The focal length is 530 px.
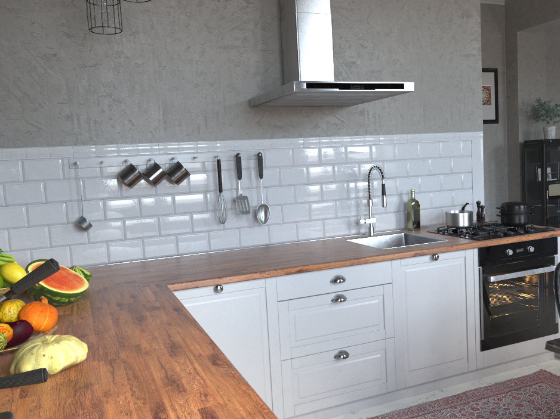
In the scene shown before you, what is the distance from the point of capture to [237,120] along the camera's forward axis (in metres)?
3.24

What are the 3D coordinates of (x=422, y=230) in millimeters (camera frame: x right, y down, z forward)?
(973, 142, 3572)

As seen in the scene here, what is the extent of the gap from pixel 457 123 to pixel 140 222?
235 cm

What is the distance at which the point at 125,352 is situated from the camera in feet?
5.02

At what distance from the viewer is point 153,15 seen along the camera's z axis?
3.02 metres

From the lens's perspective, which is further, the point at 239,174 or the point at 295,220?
the point at 295,220

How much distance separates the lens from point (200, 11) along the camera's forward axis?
3.12 metres

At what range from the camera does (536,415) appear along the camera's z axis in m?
2.68

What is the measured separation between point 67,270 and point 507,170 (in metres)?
5.80

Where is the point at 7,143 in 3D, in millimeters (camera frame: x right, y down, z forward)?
(-1422, -343, 2803)

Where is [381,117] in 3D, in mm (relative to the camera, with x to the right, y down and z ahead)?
(700, -636, 3607)

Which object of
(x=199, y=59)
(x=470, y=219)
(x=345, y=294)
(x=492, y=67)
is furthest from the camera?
(x=492, y=67)

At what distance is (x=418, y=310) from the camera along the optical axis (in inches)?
115

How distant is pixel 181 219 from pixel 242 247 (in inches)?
16.3

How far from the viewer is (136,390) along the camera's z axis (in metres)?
1.27

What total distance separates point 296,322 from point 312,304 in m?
0.12

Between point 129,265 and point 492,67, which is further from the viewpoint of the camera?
point 492,67

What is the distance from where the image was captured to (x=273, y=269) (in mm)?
2574

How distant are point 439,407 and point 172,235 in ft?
5.80

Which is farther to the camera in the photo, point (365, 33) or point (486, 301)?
point (365, 33)

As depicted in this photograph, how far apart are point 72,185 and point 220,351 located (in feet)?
5.83

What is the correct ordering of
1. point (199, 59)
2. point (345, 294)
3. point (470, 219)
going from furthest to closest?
point (470, 219)
point (199, 59)
point (345, 294)

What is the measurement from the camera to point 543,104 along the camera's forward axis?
19.8 feet
